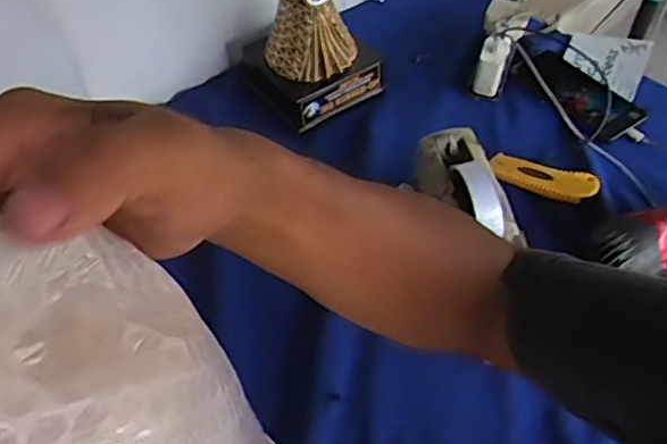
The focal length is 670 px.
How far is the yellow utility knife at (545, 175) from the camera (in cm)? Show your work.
Edge pixels: (489, 164), (600, 189)
Physical span parallel to the image plane ~ 12.6 cm
Apparent span = sqrt((600 - 489)**2 + (189 - 164)**2) = 114 px
Depth = focal length * physical span / apparent span = 670 * 12.6 / 114 = 74.1 cm
